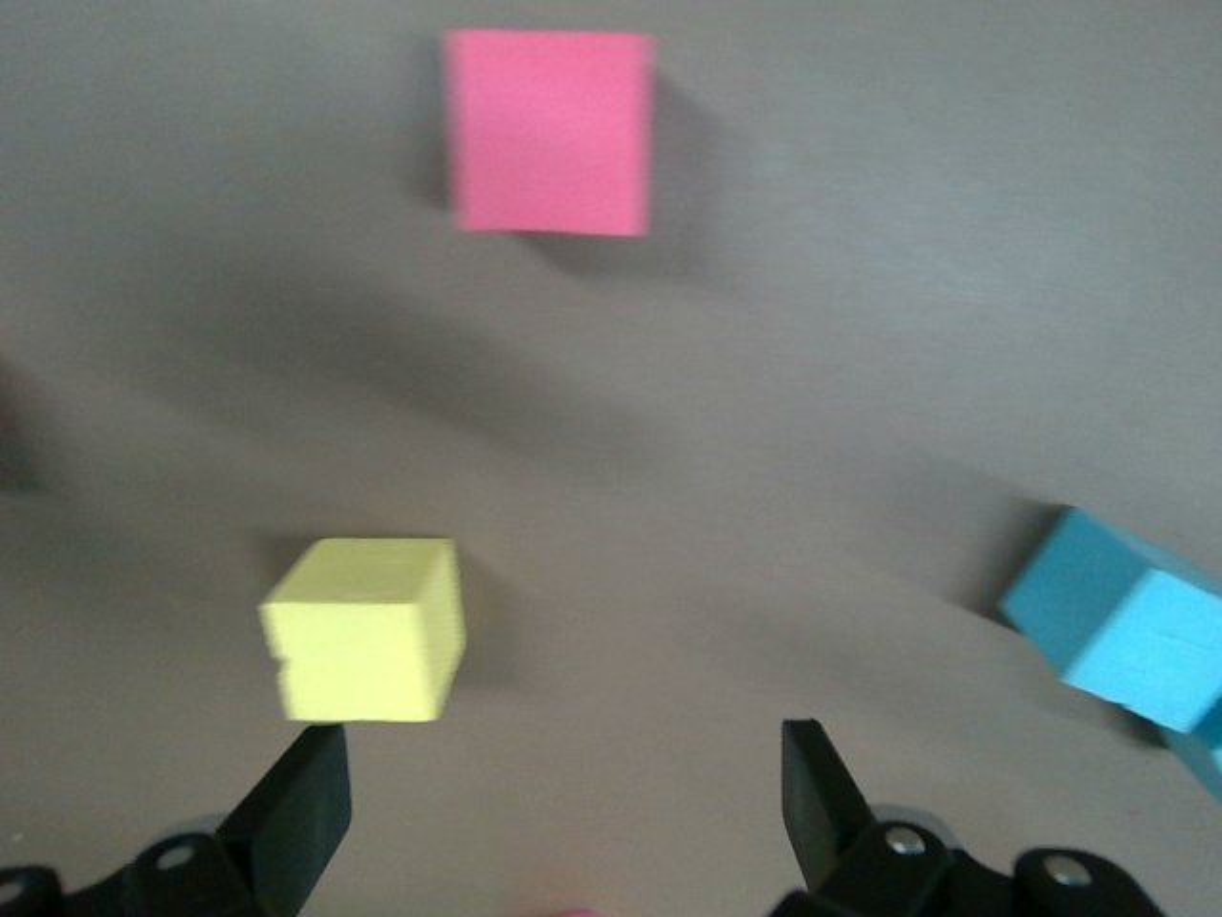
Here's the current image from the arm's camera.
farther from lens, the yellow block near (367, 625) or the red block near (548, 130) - the yellow block
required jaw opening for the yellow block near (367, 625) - 9.0 cm
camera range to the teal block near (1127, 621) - 29.3 cm
